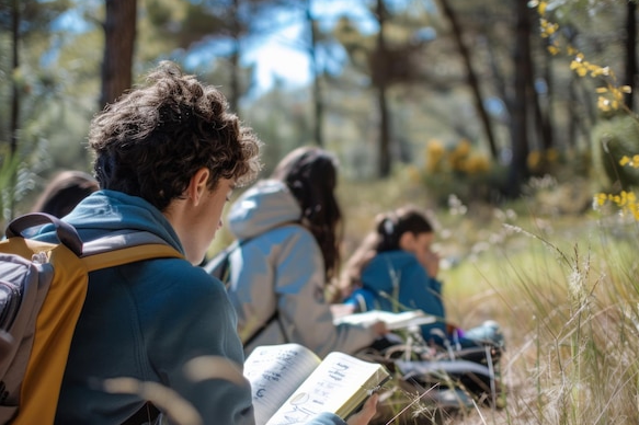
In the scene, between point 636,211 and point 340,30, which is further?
point 340,30

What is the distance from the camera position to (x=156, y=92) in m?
1.50

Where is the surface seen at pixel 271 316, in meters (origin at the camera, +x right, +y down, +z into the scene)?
(-0.19, 0.40, 2.89)

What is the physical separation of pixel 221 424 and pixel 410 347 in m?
1.61

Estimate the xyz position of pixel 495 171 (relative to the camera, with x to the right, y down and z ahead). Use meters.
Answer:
(3.12, -0.73, 13.07)

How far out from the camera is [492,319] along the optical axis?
4.34m

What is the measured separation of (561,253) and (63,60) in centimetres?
852

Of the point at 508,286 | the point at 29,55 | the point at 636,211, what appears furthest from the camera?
the point at 29,55

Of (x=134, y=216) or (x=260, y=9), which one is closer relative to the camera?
(x=134, y=216)

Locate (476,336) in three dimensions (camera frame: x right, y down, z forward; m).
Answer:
(0.68, 0.54, 3.19)

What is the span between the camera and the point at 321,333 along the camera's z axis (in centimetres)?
284

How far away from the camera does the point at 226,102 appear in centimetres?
161

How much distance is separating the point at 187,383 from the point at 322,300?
5.40ft

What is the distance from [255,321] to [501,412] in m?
0.97

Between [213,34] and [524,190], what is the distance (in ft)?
33.9

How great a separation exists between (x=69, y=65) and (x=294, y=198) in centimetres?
527

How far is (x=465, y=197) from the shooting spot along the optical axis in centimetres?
1221

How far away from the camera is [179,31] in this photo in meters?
18.6

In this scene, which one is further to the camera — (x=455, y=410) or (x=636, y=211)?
(x=455, y=410)

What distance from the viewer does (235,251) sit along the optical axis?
9.91 ft

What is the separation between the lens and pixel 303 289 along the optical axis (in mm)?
2818

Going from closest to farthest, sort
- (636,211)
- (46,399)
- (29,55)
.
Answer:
(46,399), (636,211), (29,55)

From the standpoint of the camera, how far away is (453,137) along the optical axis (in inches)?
1462
